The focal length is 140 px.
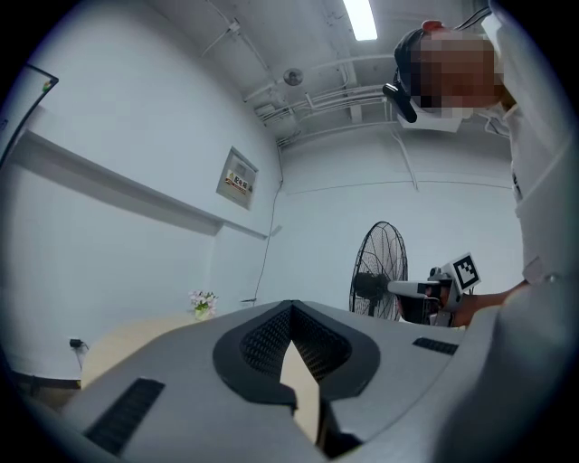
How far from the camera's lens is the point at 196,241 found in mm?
1100

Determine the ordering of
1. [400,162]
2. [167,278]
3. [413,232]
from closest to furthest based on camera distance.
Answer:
[167,278]
[413,232]
[400,162]

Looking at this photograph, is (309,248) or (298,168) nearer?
(309,248)

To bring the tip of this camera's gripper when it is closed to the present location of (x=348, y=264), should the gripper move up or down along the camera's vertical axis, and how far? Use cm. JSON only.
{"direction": "down", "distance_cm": 30.3}

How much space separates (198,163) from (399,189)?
2.04 m

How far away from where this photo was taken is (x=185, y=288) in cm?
96.8

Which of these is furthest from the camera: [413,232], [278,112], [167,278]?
[278,112]

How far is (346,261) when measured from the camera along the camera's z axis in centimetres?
136.8

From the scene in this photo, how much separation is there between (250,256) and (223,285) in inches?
17.91

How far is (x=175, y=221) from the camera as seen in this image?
92.8cm

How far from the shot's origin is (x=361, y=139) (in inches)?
63.60

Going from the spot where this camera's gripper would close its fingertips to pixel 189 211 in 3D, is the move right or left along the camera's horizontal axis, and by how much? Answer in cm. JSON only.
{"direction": "left", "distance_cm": 88.1}

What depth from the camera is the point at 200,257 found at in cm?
112.4

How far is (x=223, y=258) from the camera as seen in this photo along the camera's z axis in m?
1.27

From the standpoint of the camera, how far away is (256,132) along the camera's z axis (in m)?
1.58

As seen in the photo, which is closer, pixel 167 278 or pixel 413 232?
pixel 167 278

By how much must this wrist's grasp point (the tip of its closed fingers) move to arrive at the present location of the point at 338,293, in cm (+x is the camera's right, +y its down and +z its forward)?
(50.8, 60.7, 120.7)

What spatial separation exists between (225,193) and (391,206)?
5.728 feet

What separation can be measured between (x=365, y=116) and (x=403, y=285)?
2.53 meters

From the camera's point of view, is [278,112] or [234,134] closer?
[234,134]

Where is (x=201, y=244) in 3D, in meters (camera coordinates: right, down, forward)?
(-0.819, 0.129, 1.137)

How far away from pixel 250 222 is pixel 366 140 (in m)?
1.95

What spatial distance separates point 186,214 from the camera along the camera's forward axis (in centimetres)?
101.4

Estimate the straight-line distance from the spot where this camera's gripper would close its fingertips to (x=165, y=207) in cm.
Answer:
124.8

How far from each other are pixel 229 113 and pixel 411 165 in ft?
7.26

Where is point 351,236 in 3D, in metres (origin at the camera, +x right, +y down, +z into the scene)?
(0.674, 0.063, 1.414)

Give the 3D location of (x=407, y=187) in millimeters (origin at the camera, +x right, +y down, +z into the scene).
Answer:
(1348, -494, 1240)
